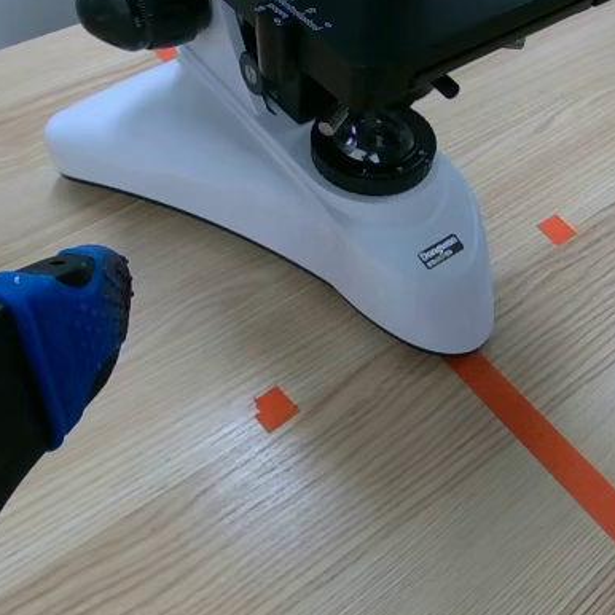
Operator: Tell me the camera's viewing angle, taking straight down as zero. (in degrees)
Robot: Around 34 degrees.
